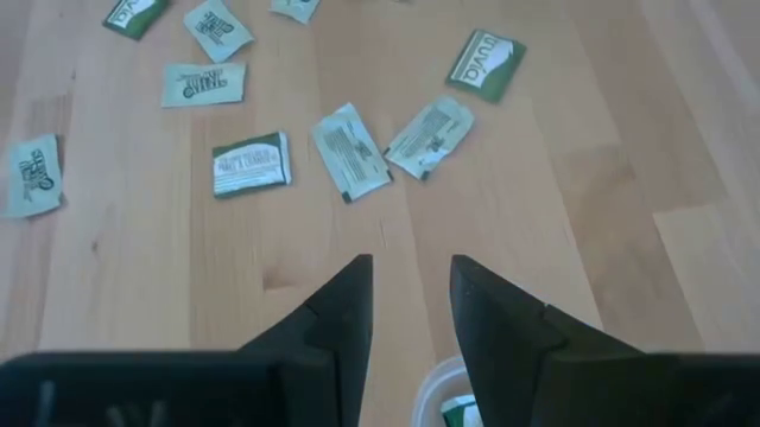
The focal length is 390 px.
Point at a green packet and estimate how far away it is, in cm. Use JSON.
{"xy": [489, 59], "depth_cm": 26.8}
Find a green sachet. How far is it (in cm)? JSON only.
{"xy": [36, 185], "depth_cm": 26.8}
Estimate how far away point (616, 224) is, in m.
0.227
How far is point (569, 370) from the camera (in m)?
0.053
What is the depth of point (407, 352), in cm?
21.4
